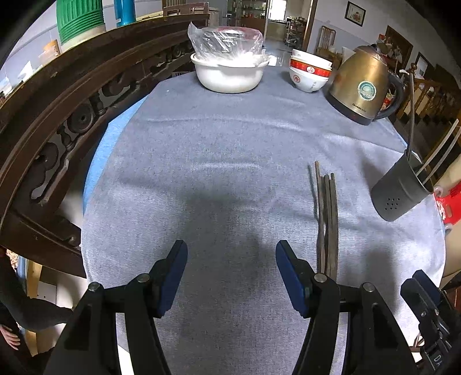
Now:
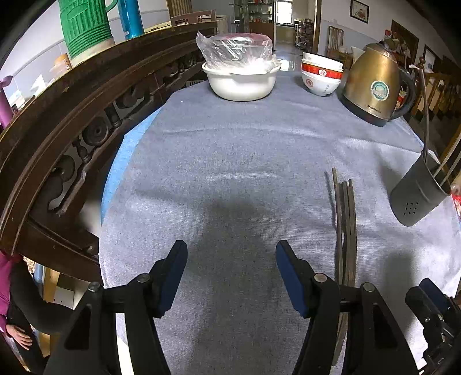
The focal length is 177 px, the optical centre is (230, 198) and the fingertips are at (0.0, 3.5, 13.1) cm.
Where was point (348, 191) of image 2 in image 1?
[330, 184]
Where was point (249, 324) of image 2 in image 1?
[233, 313]
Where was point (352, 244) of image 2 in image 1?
[334, 235]
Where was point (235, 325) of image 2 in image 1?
[219, 314]
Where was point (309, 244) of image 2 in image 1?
[291, 234]
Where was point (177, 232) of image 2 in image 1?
[160, 221]
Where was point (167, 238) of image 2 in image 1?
[150, 227]
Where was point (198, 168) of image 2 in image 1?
[181, 157]
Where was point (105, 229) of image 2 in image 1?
[87, 218]
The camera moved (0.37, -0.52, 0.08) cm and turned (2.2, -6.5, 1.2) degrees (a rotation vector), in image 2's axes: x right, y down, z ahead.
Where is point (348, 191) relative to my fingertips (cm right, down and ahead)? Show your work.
Same point in image 1: (330, 184)
Lens distortion: too large to triangulate
Depth ≈ 21.3 cm
Right of the camera ≈ 17.0 cm
Down from the camera ≈ -1.0 cm
From the fingertips = (right, down, depth) - fingertips = (17.0, -1.0, 21.3) - (0.0, 3.5, 13.1) = (17.0, -4.5, 8.2) cm
Between the fingers? no
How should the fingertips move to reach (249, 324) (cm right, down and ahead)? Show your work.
Same point in image 1: (233, 313)
Lens distortion: too large to triangulate
Depth ≈ 14.6 cm
Right of the camera ≈ 1.9 cm
Down from the camera ≈ 12.8 cm
From the fingertips = (right, down, depth) - fingertips = (1.9, 12.8, 14.6) - (0.0, 3.5, 13.1) = (1.9, 9.3, 1.5) cm
Between the fingers? no
